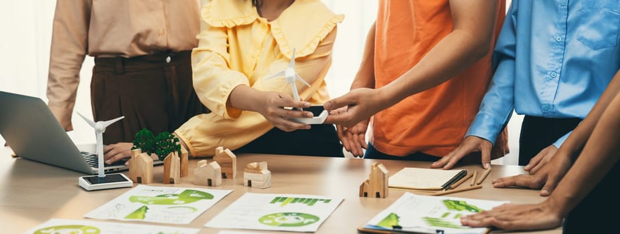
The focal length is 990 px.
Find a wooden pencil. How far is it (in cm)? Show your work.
Pixel: (456, 190)
Edges: (429, 194), (481, 186)
Size in pixels = √((481 - 429)² + (194 - 186)²) = 53 px
Actual size ≈ 14.3 cm
Depth = focal length × actual size / size in pixels = 990 × 14.3 / 53 = 267.1 cm
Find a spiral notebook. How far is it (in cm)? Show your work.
Pixel: (425, 178)
Edges: (389, 180), (467, 174)
Size in pixels = √((467 - 389)² + (180 - 174)²) = 78 px
Actual size ≈ 21.9 cm
Depth = focal length × actual size / size in pixels = 990 × 21.9 / 78 = 278.0 cm
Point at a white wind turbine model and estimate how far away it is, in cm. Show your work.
Pixel: (292, 81)
Edges: (286, 67), (319, 124)
Size in pixels = √((319 - 286)² + (124 - 67)²) = 66 px
Actual size ≈ 18.8 cm
Depth = focal length × actual size / size in pixels = 990 × 18.8 / 66 = 282.0 cm
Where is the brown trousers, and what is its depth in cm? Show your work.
Pixel: (144, 93)
Edges: (92, 101), (192, 87)
Size in pixels = √((192 - 92)² + (101 - 87)²) = 101 px
Actual size ≈ 37.4 cm
Depth = focal length × actual size / size in pixels = 990 × 37.4 / 101 = 366.6 cm
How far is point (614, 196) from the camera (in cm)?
281.9
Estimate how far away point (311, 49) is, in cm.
314.8
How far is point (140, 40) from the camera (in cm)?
354.0
